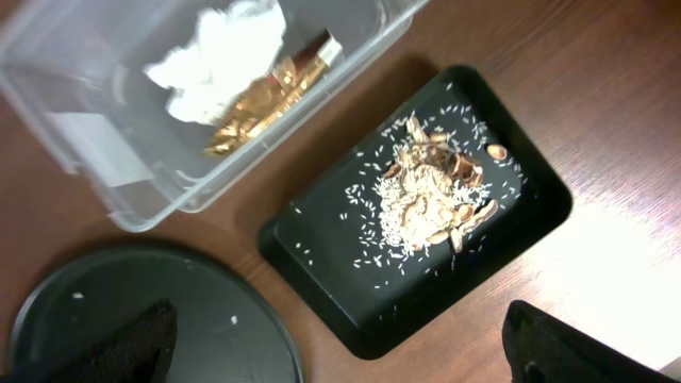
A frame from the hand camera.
1. I'm trying to tell which is farther from the camera, the golden-brown scrap at <250, 112> or the black tray at <318, 265>. Tell me briefly.
The black tray is further.
2. Any idea how far the golden-brown scrap at <250, 112> is from the black tray at <318, 265>? Tell me briefly.
That's roughly 18.2 cm.
3. How far do you reckon the point at <338, 100> is from the point at <638, 86>? Tell me briefly.
Roughly 30.2 cm in a straight line.
4. What distance separates the point at <381, 103> from the camera? Tell me briefly.
Close to 36.3 cm.
5. Tell me the distance from the viewpoint to the point at <338, 100>. Tell me briefly.
36.4 cm.
6. Which one is deeper in the image, the point at <75, 316> or the point at <638, 86>? Tell me briefly.
The point at <75, 316>.
7. What depth does the camera see the point at <646, 253> at? Tell me briefly.
Approximately 36.9 cm.
8. How far into the scene is the point at <109, 315>, counting from the camera? Tell me briefly.
About 41.7 cm from the camera.
